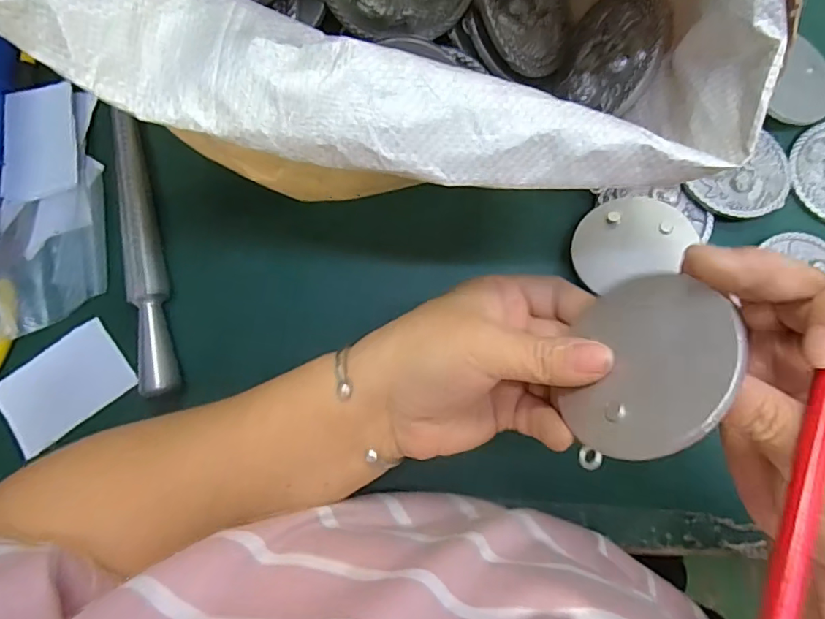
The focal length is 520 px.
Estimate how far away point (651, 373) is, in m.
0.194
